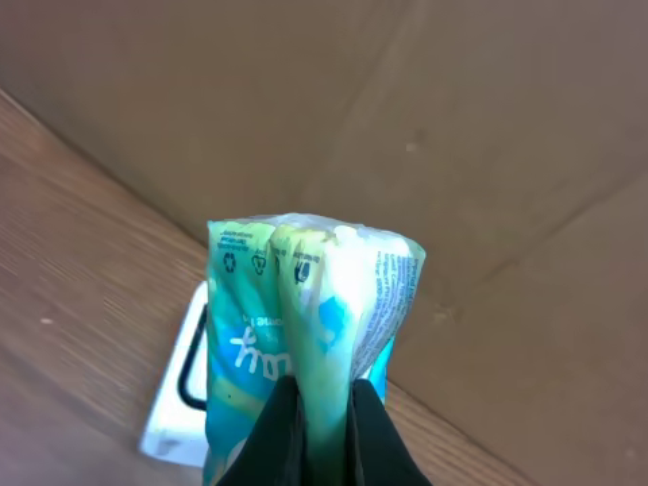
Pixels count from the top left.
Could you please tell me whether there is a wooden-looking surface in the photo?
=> Yes, there is.
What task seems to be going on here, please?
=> Picking up or holding a packet
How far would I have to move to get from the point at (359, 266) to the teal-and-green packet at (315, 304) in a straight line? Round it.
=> 1 cm
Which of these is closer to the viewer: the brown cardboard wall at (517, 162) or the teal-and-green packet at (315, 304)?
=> the teal-and-green packet
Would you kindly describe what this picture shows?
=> A dark gripper holds a crumpled teal-and-green packet with printed text, with a white object with a black outline behind it on a brown wood-grained surface, beside a plain brown surface.
